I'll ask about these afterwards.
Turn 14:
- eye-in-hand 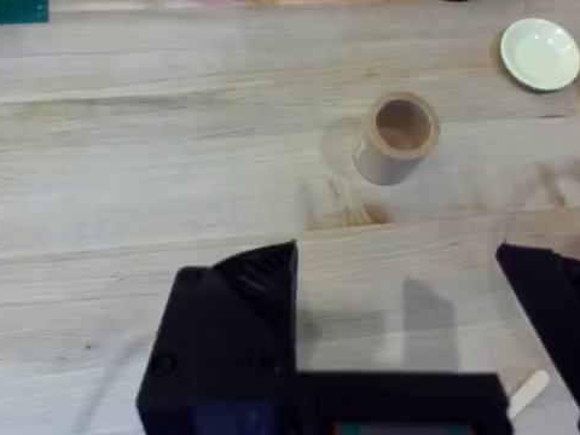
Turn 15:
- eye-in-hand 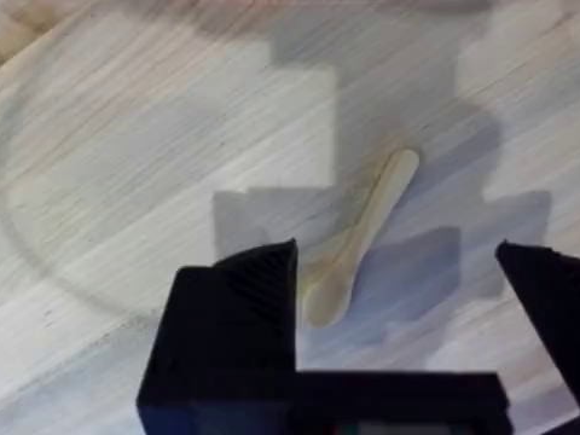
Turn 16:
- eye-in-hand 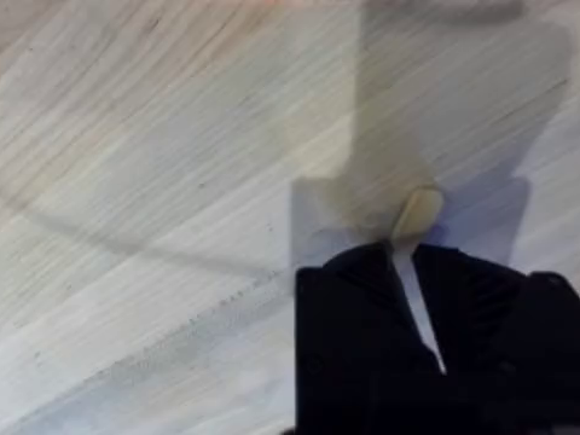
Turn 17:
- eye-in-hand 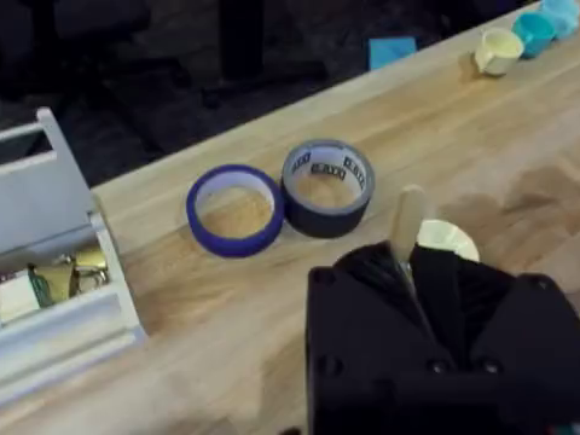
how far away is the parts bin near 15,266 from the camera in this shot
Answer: Roughly 384 millimetres
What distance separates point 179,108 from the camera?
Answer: Roughly 1687 millimetres
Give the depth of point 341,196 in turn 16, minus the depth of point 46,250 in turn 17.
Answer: -195 millimetres
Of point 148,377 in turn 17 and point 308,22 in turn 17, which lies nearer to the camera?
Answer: Point 148,377 in turn 17
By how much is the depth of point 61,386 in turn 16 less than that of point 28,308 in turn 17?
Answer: 95 millimetres
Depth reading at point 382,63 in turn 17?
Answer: Roughly 1856 millimetres
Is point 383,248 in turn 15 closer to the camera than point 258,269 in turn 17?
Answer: Yep
